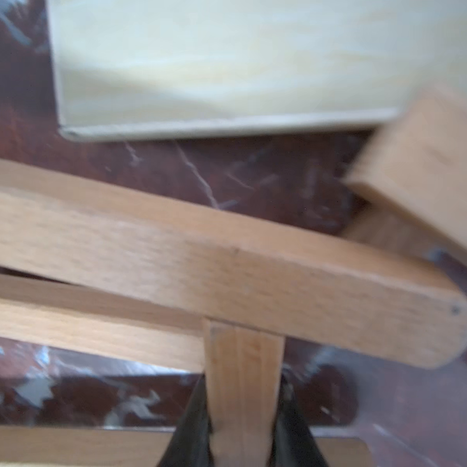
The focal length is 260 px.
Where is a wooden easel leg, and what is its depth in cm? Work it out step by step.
Location: (243, 352)
Edges: (207, 393), (277, 393)
Apparent size = 277 - 207 = 70 px
Real size ≈ 1.8 cm
Distance = focal length × real size / apparent size = 260 × 1.8 / 70 = 6.7 cm
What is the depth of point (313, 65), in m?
0.067
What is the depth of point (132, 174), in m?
0.100
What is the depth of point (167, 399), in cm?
11.6
